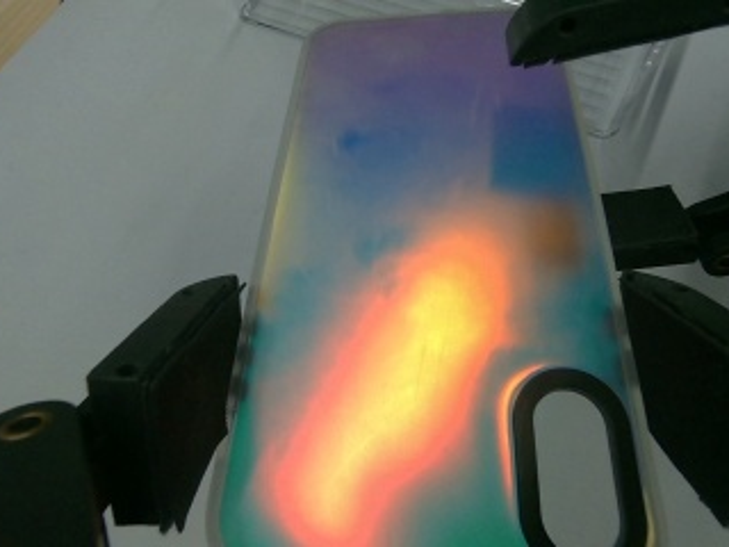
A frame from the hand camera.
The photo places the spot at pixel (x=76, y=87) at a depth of thirty-two centimetres.
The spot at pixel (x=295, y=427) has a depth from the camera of eight centimetres.
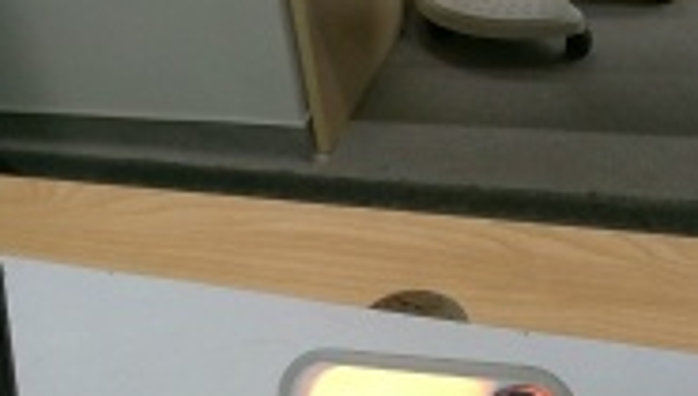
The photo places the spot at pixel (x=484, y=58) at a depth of one hundred eighty-eight centimetres.
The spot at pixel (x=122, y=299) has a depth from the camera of thirty-eight centimetres.
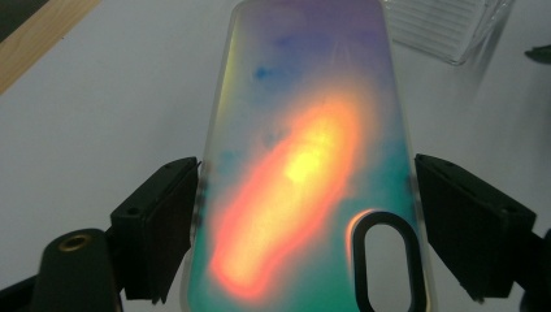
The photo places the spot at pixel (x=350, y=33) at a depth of eleven centimetres.
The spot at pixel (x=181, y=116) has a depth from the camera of twenty-six centimetres.
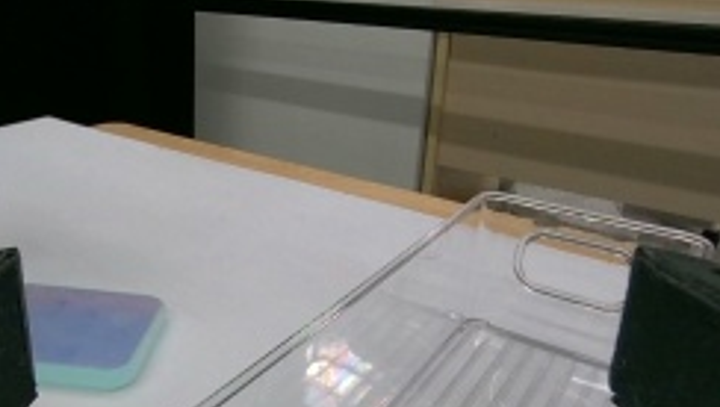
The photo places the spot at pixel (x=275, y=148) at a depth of one hundred eighty-three centimetres.
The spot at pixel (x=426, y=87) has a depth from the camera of one hundred fifty-seven centimetres.
